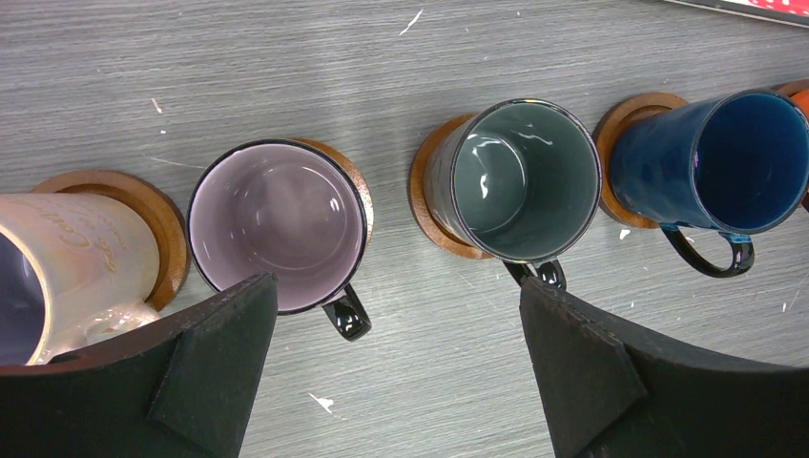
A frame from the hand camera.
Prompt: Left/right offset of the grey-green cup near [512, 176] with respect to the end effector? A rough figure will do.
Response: 8 centimetres right to line up with the grey-green cup near [512, 176].

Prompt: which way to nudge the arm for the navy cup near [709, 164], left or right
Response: Right, as far as I can tell.

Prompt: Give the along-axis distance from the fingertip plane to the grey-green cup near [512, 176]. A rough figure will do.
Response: 15 centimetres.

